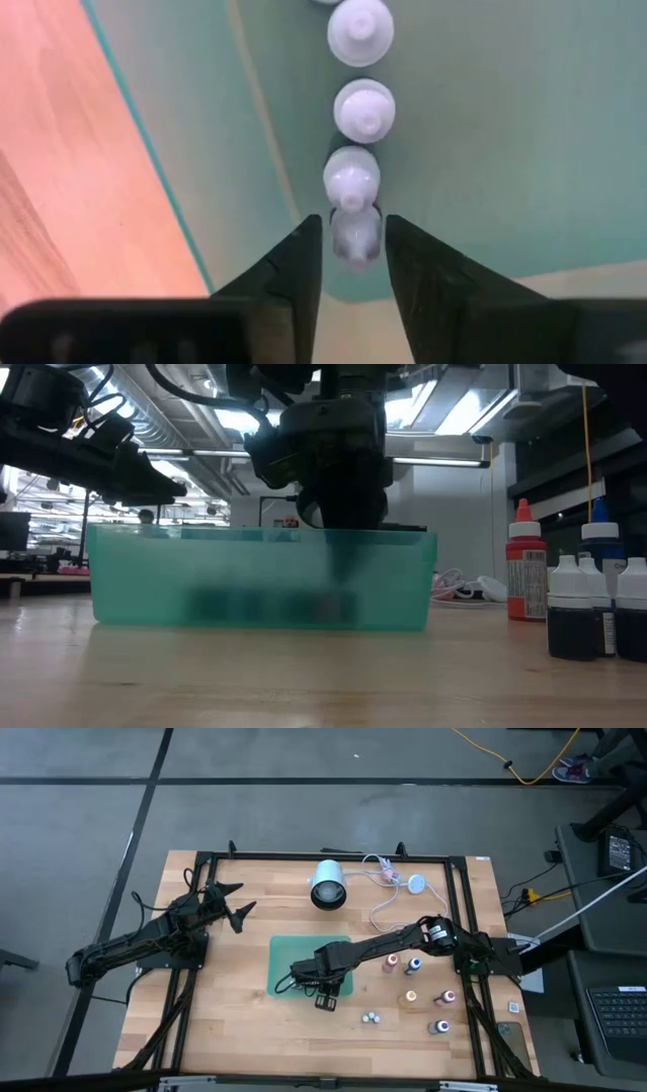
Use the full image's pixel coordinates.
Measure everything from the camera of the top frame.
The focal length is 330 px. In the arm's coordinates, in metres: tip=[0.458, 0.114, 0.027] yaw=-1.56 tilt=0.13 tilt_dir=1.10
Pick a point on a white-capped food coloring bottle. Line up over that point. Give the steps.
White-capped food coloring bottle: at (354, 234)
Going straight down, the gripper lands at: (353, 238)
Error right in the image: about 0.000 m
Error up in the image: about 0.004 m
Image right, in the arm's axes = (cos(yaw), sin(yaw)) = (cos(-1.56), sin(-1.56)) = (0.011, -1.000)
Image up, in the arm's axes = (-sin(yaw), cos(yaw)) = (1.000, 0.011)
Move = error right * image right + error up * image up = 0.000 * (0.011, -1.000) + 0.004 * (1.000, 0.011) = (0.004, 0.000) m
New position = tip + move = (0.458, 0.114) + (0.004, 0.000) = (0.462, 0.114) m
Distance to move = sqrt(0.004^2 + 0.000^2) = 0.004 m
Lined up to begin with (within 0.02 m)? 0.004 < 0.02, so yes
